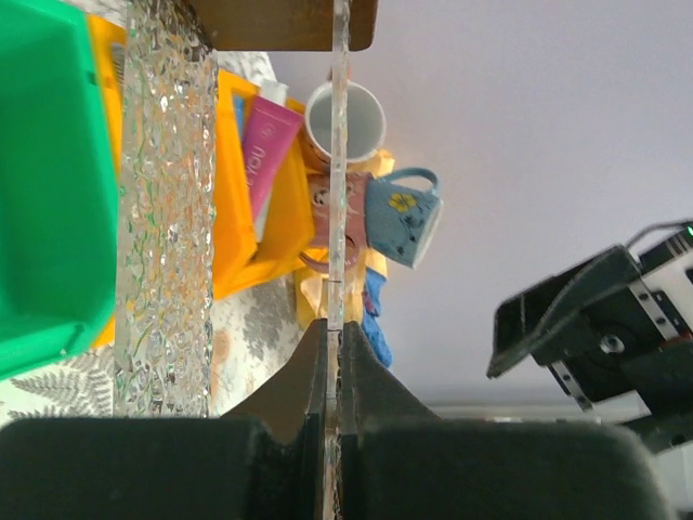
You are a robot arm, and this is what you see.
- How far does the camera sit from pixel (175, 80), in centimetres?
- Depth: 15.5 cm.
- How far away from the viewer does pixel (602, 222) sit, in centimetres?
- I'd say 72.9 cm.
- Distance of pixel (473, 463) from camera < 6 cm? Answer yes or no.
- Yes
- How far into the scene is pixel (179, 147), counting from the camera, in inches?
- Estimated at 6.1 in.
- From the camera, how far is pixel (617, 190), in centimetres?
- That's 69.7 cm.
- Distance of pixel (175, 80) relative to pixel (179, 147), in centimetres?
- About 2.2 cm apart.
